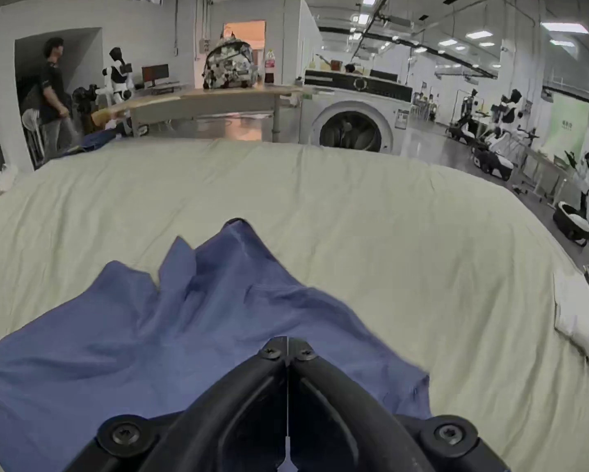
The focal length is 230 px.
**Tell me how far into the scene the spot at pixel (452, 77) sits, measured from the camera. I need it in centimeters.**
Somewhere near 493.2 centimeters.

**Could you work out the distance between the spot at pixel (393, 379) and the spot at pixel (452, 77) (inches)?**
Somewhere around 326.6 inches.

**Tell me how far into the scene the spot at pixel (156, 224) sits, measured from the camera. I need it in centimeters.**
Approximately 34.8 centimeters.

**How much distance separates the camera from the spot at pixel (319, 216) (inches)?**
The camera is 15.5 inches from the spot at pixel (319, 216).

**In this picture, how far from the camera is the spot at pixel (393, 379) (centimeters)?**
Depth: 18.2 centimeters.

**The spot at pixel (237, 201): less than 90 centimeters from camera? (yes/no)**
yes

